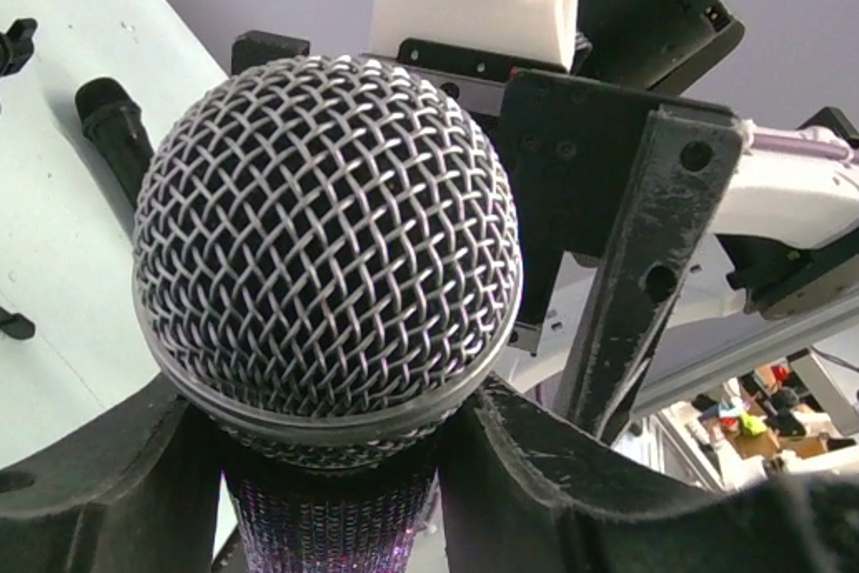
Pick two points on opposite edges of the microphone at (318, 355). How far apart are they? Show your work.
True size ≈ 4.0 cm
Edges: (153, 355), (496, 355)
Apparent size = 496 − 153 = 343 px
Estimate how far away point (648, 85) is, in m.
0.258
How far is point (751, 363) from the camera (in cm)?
77.6
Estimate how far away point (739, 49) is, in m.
0.681
